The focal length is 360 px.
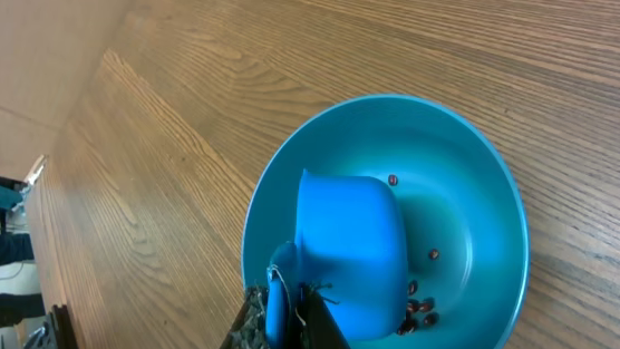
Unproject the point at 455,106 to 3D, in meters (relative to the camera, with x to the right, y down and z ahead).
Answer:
(0.115, -0.054, 0.292)

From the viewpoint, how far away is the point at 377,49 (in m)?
0.352

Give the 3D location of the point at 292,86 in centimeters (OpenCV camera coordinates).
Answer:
(-2.0, -9.9, 40.6)

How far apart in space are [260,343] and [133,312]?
481 millimetres

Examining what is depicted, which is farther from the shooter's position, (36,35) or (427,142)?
(36,35)

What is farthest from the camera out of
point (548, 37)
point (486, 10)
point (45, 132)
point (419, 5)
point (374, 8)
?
point (45, 132)

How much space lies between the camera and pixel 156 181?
1.691 ft

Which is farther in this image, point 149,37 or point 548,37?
point 149,37

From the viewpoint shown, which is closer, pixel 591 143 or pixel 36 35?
pixel 591 143

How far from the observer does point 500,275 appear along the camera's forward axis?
191 mm

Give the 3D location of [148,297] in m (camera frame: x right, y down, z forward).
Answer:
(-0.206, 0.157, 0.451)

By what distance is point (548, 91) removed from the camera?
0.842ft

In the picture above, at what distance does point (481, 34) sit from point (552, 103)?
0.083 meters

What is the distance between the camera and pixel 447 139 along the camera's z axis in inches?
8.06

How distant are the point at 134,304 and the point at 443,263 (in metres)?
0.408

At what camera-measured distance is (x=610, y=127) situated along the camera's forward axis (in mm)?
231

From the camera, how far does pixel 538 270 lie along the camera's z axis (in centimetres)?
23.1

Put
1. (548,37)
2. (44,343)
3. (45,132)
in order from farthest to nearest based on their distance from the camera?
(45,132)
(44,343)
(548,37)

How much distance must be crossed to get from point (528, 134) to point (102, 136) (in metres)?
0.689

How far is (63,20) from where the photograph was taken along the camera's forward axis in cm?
72.2

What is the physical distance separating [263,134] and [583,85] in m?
0.288

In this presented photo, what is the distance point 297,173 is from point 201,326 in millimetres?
234

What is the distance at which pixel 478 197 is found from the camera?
21.1 centimetres
